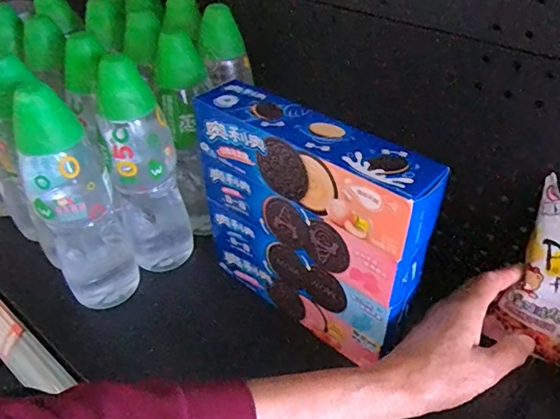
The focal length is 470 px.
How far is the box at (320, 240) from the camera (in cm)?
42.6
